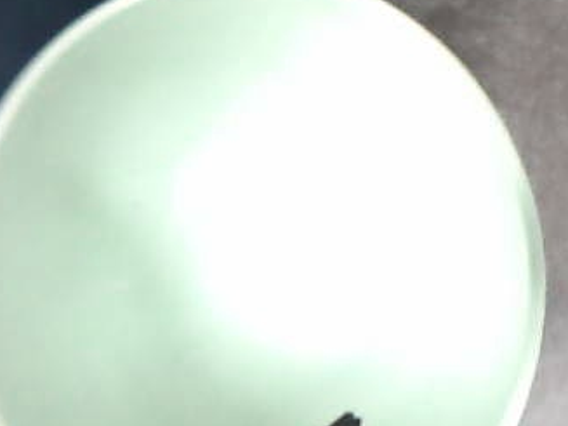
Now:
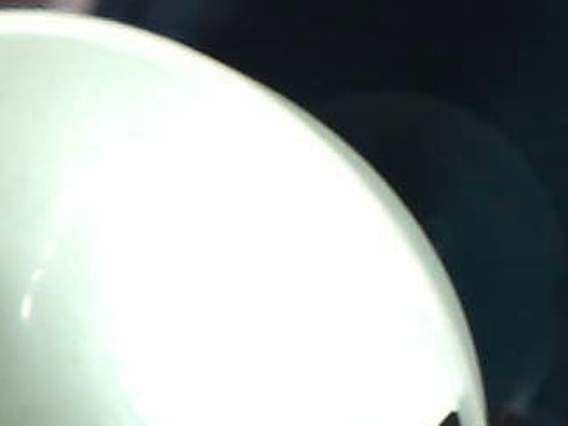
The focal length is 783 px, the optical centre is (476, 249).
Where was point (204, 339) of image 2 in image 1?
out of view
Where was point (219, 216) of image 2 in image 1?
out of view
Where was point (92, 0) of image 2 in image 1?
out of view
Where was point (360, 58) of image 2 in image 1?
out of view
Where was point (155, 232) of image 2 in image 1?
out of view
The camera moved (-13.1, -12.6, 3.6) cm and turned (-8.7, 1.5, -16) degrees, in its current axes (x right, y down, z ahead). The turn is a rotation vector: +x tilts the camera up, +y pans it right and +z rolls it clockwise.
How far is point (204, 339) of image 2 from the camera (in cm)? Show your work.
In image 1: out of view, so can't triangulate
Depth by eye: about 16.0 cm
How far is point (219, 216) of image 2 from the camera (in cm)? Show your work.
In image 1: out of view, so can't triangulate
Depth by eye: about 14.9 cm
